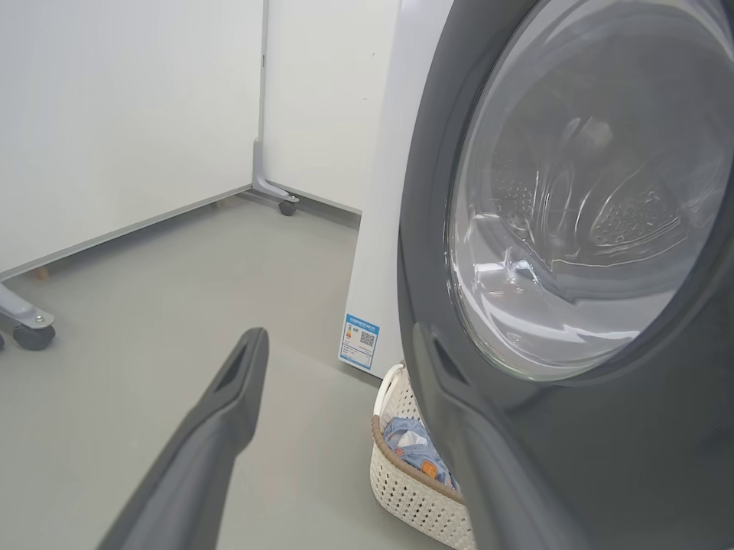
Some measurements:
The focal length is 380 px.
**Question:** I'd like the distance from the camera to the surface at (49, 250).
**Answer:** 71.7 cm.

**Question:** Estimate how far from the lens the surface at (385, 217) is.
**Answer:** 56.0 cm.

**Question:** what depth is the surface at (44, 407) at
**Answer:** 53.1 cm.

**Question:** camera to the surface at (21, 143) longer than camera to the surface at (158, 226)? Answer yes or no.
**Answer:** No.

**Question:** Judging from the image, how far is the surface at (21, 143) from the surface at (49, 250)?
**Answer:** 21.8 cm.

**Question:** Of the surface at (28, 318) and the surface at (206, 167), which one is farther from the camera?
**Answer:** The surface at (206, 167).

